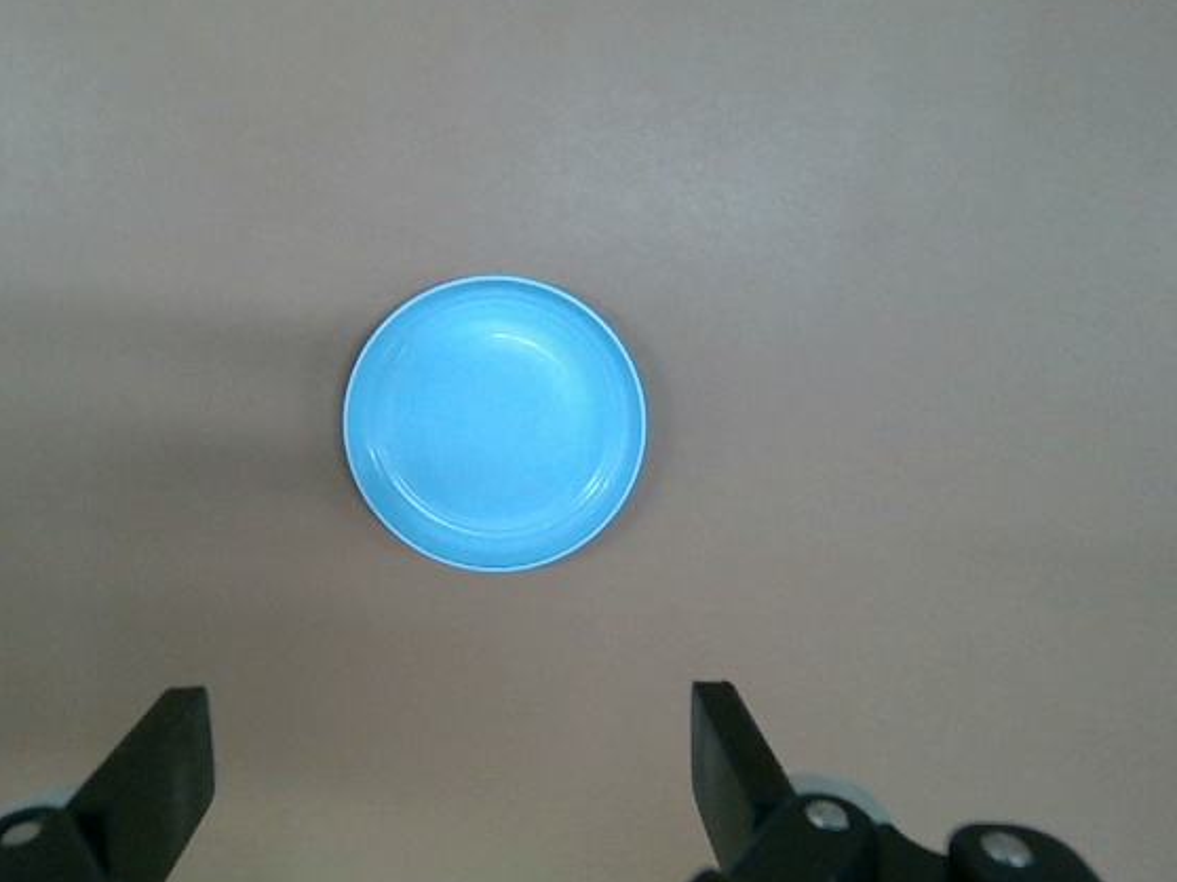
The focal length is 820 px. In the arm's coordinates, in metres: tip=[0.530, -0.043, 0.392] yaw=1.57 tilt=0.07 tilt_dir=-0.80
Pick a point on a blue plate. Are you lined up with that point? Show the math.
Blue plate: at (494, 414)
Going straight down, the gripper lands at: (513, 391)
Gap right in the image ~ -0.013 m
Gap up in the image ~ -0.015 m
Image right, in the arm's axes = (cos(yaw), sin(yaw)) = (cos(1.57), sin(1.57)) = (0.001, 1.000)
Image up, in the arm's axes = (-sin(yaw), cos(yaw)) = (-1.000, 0.001)
Move = gap right * image right + gap up * image up = -0.013 * (0.001, 1.000) + (-0.015) * (-1.000, 0.001) = (0.015, -0.013) m
Goal = tip + move = (0.530, -0.043) + (0.015, -0.013) = (0.545, -0.056) m
Distance to move = sqrt(0.015**2 + (-0.013)**2) = 0.01985 m
Lined up (within 0.02 m)? 0.01985 < 0.02, so yes
